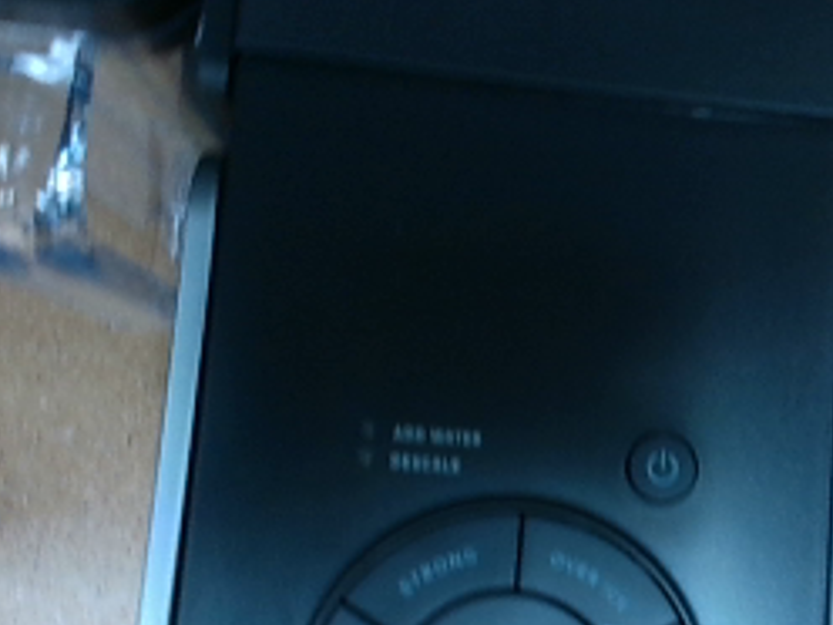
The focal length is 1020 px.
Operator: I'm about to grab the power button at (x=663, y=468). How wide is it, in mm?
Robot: 12 mm
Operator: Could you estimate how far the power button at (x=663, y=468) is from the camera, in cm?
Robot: 17.6 cm
